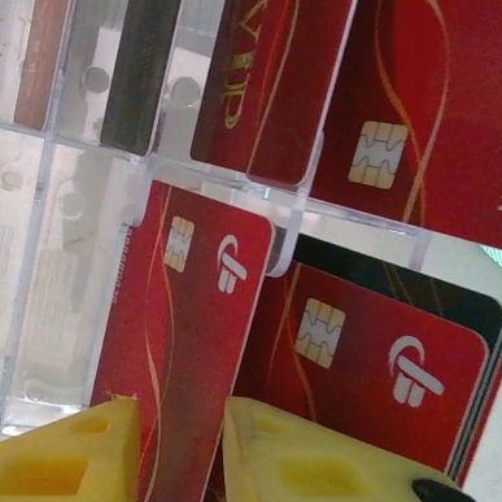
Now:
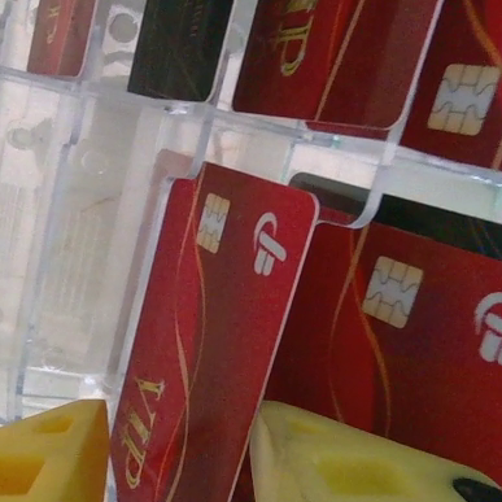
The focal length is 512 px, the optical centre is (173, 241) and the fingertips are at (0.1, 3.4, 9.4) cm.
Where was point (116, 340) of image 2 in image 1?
[88, 370]
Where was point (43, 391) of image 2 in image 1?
[25, 420]
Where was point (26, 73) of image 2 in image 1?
[12, 122]
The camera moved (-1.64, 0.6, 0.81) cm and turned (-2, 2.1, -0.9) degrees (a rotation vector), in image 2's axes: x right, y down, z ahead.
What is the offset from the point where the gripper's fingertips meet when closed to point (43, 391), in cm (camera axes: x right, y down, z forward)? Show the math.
In image 1: (25, 420)
Lens distortion: small
Without the rotation = (25, 420) rotated by (2, -2.1, 0.9) degrees = (4, 400)
Disparity in x = 4 - 43 = -39 px
Pixels from centre = 4 - 173 = -169 px
Depth = (focal length * move right - pixels from centre * move ahead) / disparity = (512 * (-1.64) - (-169) * 0.81) / (-39) = (-839.68 - (-136.89)) / (-39) = -702.79 / (-39) = 18.0 cm
Right of the camera = (x - centre x) * depth / focal length = (43 - 173) * 18.0 / 512 = -4.6 cm
Down from the camera = (y - centre y) * depth / focal length = (391 - 241) * 18.0 / 512 = 5.3 cm
From the fingertips = (right, down, depth) - fingertips = (-4.6, 5.3, 18.0) - (0.1, 3.4, 9.4) = (-4.7, 1.9, 8.6) cm
Between the fingers? no
